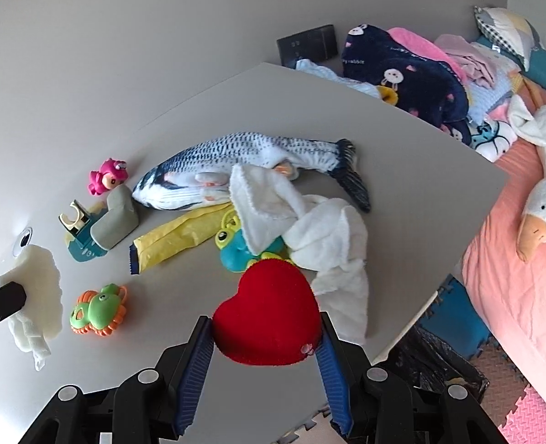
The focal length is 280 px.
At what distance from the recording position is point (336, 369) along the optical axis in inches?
3.14

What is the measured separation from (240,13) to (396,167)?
16.42 inches

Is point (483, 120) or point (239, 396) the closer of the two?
point (239, 396)

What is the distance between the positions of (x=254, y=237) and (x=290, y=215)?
0.03 m

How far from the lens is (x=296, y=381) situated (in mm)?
178

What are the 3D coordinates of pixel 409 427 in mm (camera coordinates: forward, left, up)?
(49, -35, -49)

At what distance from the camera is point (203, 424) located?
16.6cm

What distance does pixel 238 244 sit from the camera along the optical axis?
224mm

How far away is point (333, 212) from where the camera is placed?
7.81 inches

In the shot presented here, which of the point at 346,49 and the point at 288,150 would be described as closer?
the point at 288,150

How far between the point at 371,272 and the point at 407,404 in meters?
0.17

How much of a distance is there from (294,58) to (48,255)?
23.53 inches

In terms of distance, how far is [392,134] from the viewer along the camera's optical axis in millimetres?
314

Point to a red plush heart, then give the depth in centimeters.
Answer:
(268, 311), 10.4 centimeters

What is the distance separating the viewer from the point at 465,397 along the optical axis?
56 mm

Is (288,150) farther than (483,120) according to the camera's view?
No

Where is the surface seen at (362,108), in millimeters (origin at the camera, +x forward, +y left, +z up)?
(356, -125, 159)

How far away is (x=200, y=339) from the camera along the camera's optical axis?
95 mm
